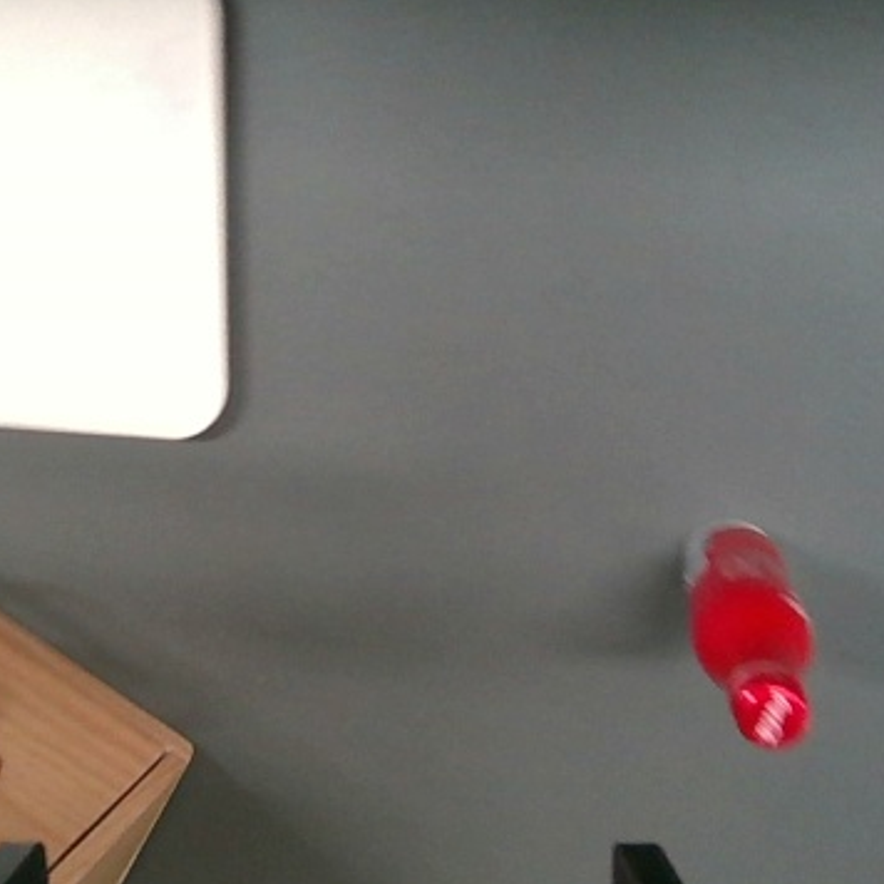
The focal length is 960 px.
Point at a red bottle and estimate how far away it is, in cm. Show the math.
Location: (751, 622)
Edge pixels: (693, 645), (811, 628)
Span in the image = √((811 - 693)² + (645 - 628)²) = 119 px
Actual span ≈ 5.1 cm
Depth = focal length · actual span / span in the image = 960 · 5.1 / 119 = 41.1 cm
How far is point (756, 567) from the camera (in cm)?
47.3
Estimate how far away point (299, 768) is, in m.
0.65
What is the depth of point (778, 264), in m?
0.49
